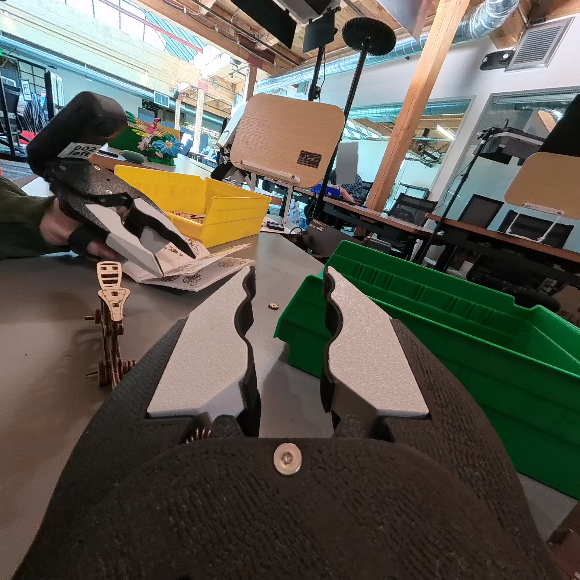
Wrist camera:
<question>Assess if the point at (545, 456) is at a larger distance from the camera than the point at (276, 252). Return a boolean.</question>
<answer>false</answer>
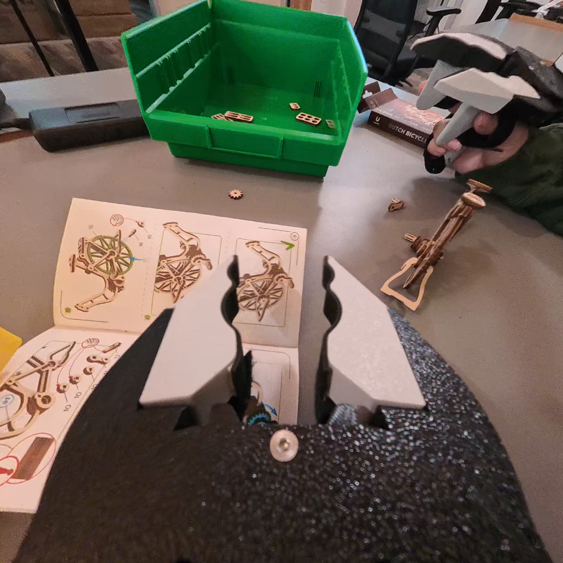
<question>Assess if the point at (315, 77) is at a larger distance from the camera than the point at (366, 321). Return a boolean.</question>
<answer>true</answer>
